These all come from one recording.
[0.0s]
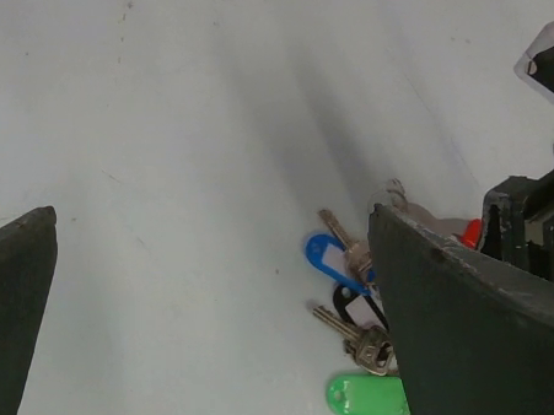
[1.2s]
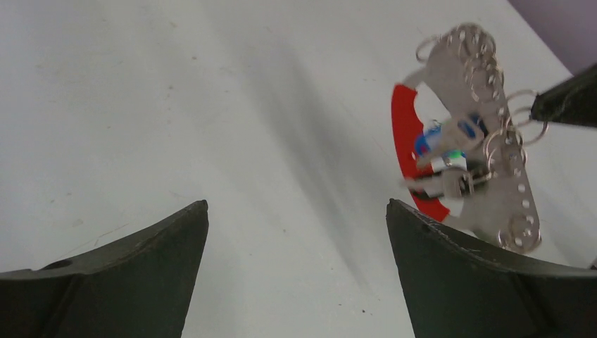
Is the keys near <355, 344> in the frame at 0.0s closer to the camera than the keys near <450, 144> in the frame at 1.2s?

No

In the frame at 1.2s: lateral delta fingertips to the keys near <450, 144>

4.2 in right

